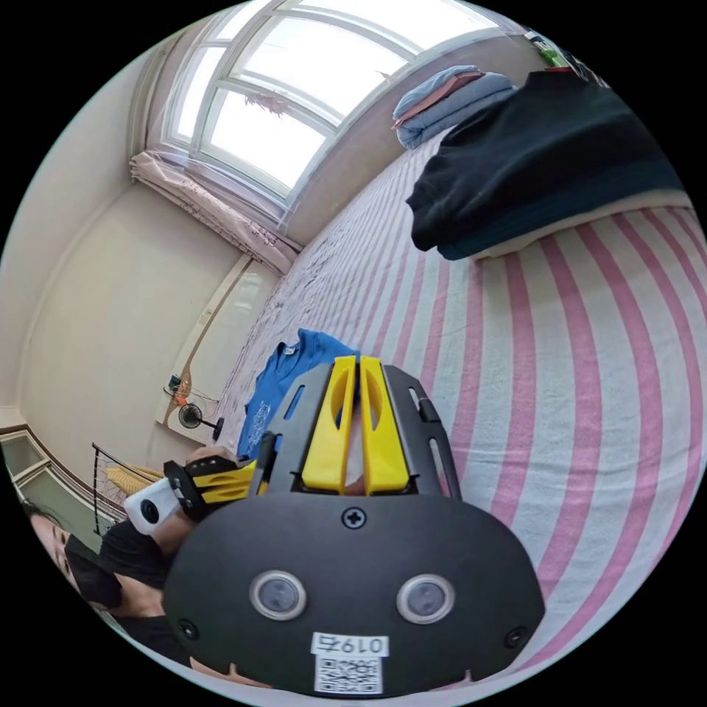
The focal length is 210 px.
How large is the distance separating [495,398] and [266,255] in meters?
3.359

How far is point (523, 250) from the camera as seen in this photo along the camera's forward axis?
0.595ft

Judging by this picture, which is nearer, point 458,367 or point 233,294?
point 458,367

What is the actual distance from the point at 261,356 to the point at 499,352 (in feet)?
4.996

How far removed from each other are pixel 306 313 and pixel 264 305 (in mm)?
2486

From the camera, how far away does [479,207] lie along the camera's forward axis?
0.513 feet

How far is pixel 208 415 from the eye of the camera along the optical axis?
7.370ft

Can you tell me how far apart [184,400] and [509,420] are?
3.097 metres

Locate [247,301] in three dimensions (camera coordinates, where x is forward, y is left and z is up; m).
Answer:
(2.819, 1.633, 0.861)

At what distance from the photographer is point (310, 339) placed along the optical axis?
58.6 cm

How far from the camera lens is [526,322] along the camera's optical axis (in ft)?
0.508

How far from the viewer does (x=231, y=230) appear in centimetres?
240.5

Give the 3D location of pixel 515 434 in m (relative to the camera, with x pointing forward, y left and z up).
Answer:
(0.126, -0.124, -0.059)

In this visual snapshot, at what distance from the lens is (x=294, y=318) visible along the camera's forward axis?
1.009 m

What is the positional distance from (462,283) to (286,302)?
1641 millimetres

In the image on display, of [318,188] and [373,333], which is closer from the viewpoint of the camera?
[373,333]

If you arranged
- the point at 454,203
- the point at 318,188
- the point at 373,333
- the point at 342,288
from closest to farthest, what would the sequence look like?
the point at 454,203 < the point at 373,333 < the point at 342,288 < the point at 318,188

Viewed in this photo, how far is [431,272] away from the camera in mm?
318

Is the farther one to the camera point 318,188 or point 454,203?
point 318,188

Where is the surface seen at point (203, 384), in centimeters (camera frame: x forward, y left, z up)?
(232.4, 204.1, -34.2)

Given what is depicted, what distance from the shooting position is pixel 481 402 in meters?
0.162

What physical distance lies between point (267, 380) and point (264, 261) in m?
2.779

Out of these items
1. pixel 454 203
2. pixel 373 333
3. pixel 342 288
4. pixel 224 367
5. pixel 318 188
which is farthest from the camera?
pixel 224 367
